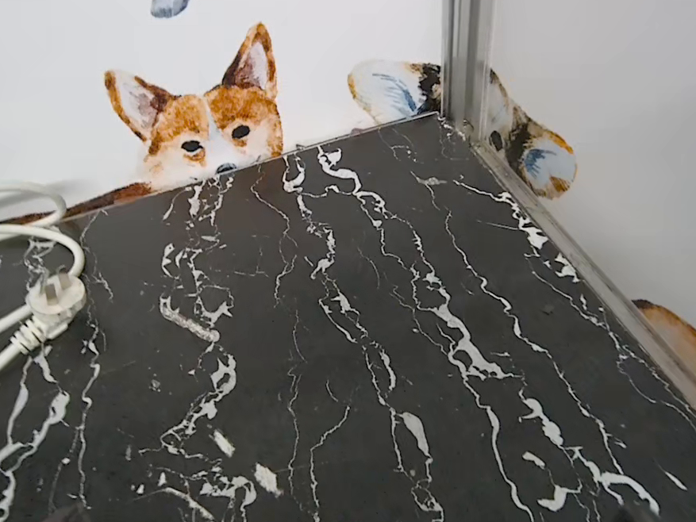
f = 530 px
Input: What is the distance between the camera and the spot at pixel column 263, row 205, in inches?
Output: About 18.2 in.
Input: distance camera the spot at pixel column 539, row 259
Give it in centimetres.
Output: I'd say 38.5 cm.
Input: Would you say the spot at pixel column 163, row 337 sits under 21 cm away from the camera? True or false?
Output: False.
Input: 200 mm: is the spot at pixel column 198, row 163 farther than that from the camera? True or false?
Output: True.
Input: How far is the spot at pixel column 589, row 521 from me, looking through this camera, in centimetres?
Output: Estimated at 27.1 cm.
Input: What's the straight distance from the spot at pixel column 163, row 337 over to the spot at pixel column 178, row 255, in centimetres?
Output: Roughly 7.8 cm in a straight line.
